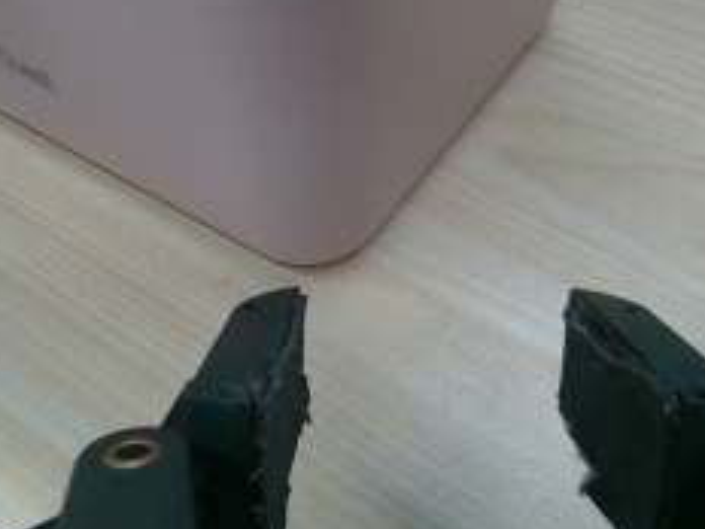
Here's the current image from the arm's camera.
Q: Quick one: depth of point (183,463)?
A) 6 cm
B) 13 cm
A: A
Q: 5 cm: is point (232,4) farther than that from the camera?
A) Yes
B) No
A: A
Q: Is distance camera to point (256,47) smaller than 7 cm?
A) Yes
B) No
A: B
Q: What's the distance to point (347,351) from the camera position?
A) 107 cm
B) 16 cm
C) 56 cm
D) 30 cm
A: B
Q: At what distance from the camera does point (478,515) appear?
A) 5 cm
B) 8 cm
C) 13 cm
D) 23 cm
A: C
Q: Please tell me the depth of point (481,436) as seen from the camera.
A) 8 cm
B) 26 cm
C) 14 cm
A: C
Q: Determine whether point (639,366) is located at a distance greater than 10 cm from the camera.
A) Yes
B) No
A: B
